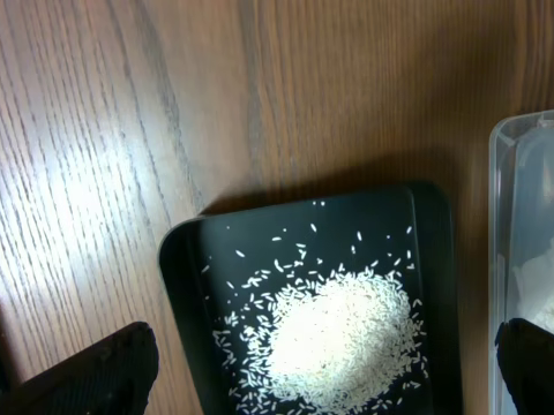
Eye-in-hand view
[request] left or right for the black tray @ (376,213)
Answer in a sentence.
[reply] Compared with the jaws, the black tray @ (376,213) is off to the right.
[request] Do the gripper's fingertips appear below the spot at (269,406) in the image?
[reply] No.
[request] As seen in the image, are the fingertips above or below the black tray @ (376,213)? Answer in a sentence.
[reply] The fingertips appear below the black tray @ (376,213) in the image.
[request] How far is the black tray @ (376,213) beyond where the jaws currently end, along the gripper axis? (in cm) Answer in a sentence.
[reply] Only counting the approach direction, the black tray @ (376,213) is forward of the fingertip plane by 18.0 centimetres.
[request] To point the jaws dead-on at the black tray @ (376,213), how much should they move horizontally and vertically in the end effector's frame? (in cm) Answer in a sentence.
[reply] To line the gripper up with the black tray @ (376,213) in its own frame, it should move 3.9 centimetres to the right and 5.5 centimetres down.
